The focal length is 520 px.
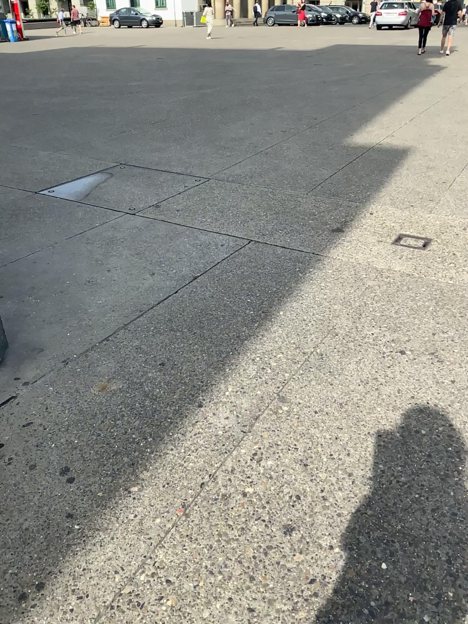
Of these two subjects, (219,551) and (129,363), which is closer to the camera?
(219,551)

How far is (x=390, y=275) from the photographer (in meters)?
3.35

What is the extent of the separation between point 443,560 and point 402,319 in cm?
146

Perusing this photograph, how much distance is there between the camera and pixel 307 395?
2295 mm

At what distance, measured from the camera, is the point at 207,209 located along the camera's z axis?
14.7 feet

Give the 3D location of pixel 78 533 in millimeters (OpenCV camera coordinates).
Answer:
(-507, 748, 1700)

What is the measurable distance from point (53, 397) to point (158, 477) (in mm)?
696

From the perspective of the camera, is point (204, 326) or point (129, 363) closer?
point (129, 363)

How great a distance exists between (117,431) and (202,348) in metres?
0.67

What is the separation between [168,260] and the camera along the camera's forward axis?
141 inches

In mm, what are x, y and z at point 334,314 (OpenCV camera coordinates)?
(564, 52, 2902)

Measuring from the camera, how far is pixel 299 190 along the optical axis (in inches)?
195

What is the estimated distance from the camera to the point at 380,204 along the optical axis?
4543 mm

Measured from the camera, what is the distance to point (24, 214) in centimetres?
439

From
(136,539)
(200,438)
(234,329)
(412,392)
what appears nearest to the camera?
(136,539)

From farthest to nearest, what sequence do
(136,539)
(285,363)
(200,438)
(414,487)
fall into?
(285,363) > (200,438) > (414,487) > (136,539)

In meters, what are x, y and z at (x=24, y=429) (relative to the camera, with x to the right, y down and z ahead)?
(-0.85, 0.51, 2.12)

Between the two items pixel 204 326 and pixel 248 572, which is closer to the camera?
pixel 248 572

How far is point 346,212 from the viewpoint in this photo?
4.40 meters

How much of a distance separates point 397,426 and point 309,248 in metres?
1.87

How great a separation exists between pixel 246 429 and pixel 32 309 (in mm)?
1584

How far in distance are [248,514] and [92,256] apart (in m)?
2.39

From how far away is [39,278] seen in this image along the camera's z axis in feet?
11.0
